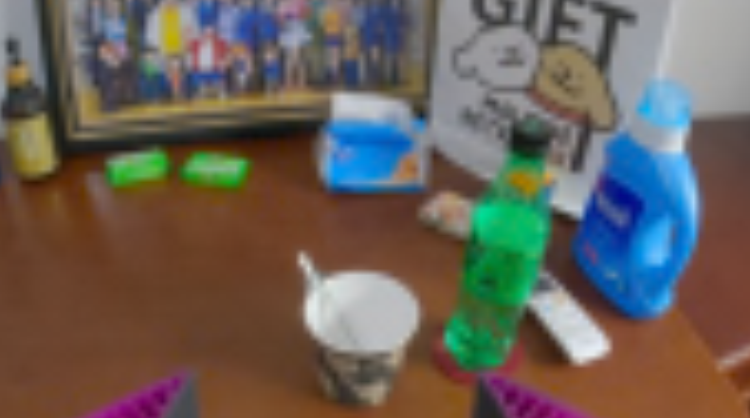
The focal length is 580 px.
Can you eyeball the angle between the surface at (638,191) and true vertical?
3 degrees.
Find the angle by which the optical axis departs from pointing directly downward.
54 degrees.
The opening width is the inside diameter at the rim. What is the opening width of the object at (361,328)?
8 cm.
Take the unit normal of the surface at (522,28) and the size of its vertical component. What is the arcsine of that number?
3 degrees.
